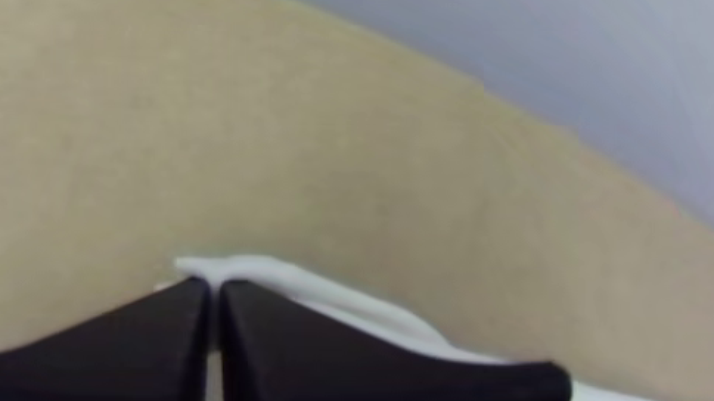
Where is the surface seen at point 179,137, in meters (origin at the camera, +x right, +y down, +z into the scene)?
(-0.058, -0.020, 0.158)

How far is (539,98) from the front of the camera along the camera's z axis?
1.024ft

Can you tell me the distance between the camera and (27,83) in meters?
0.141

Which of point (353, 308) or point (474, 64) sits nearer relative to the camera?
point (353, 308)

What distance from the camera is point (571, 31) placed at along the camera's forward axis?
266mm

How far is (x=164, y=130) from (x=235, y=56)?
4.4 centimetres

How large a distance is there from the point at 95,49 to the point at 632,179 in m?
0.283

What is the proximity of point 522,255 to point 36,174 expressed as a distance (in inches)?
7.21

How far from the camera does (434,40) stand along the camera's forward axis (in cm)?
28.5

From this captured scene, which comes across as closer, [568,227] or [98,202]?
[98,202]

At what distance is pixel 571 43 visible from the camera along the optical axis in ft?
0.895

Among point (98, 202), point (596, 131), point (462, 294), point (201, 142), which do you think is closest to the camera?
point (98, 202)

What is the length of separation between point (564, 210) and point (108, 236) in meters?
0.194

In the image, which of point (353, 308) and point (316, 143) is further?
point (316, 143)

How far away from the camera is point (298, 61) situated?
194 mm

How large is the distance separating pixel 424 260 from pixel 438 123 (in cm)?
6.3

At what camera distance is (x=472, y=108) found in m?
0.227

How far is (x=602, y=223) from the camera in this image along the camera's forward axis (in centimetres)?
23.8

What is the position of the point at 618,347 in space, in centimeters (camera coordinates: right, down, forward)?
(12.8, 6.9, 21.2)

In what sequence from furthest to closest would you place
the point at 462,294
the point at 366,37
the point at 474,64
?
the point at 474,64, the point at 366,37, the point at 462,294

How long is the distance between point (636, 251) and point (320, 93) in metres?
0.188

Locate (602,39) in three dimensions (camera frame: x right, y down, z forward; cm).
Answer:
(15.1, -8.7, 26.6)

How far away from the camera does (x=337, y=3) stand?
0.270 metres
